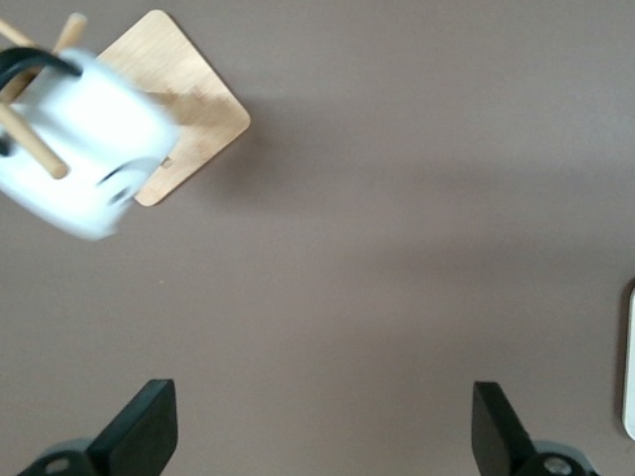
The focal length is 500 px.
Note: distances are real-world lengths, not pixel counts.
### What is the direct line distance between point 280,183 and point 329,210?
6.5 centimeters

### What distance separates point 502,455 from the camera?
11.7 centimeters

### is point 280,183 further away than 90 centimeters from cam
no

